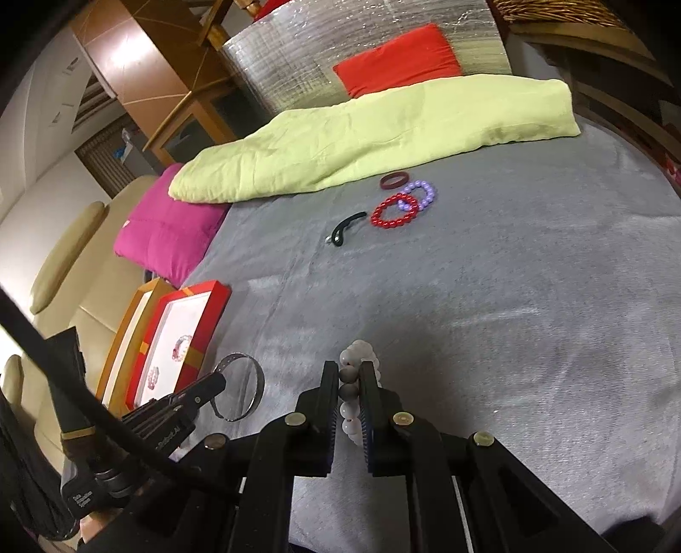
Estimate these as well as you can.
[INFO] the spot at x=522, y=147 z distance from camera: 0.296 meters
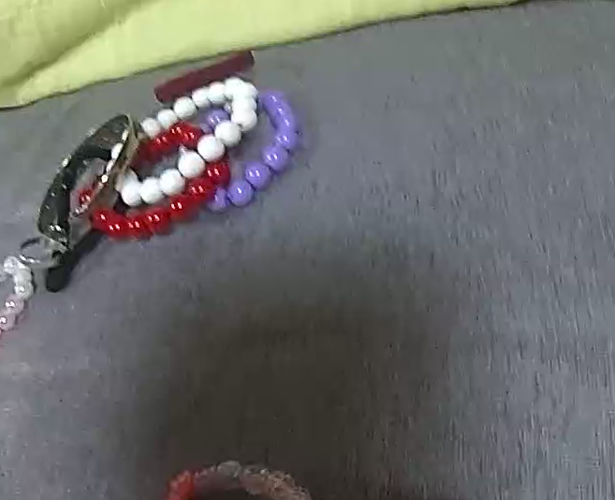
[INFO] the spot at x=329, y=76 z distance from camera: 0.257 meters
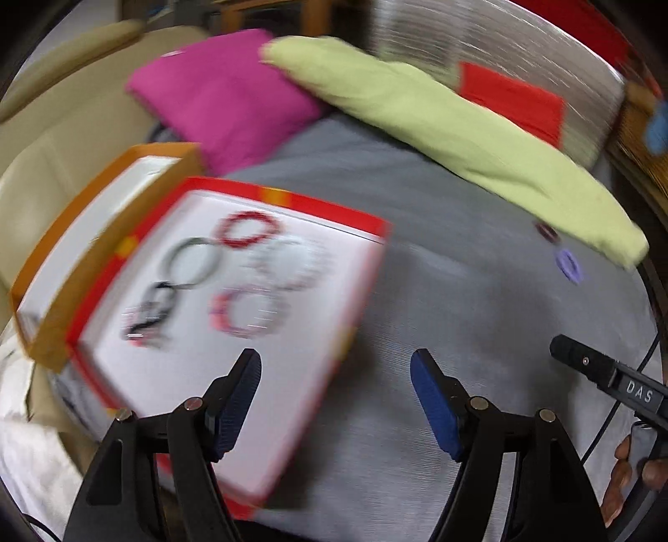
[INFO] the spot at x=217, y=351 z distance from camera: 0.183 meters
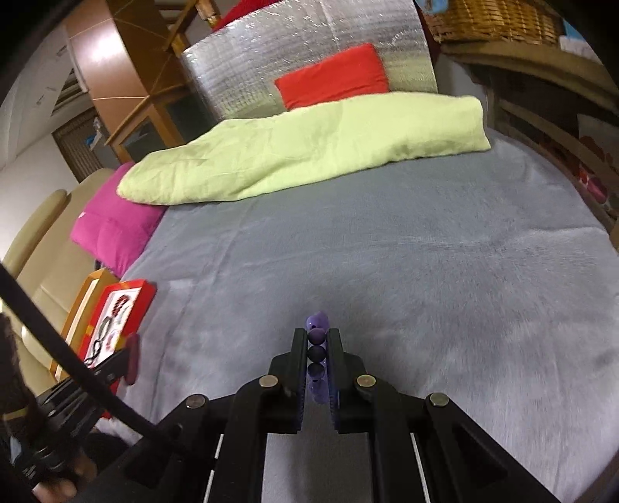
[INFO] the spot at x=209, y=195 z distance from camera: 0.469 meters
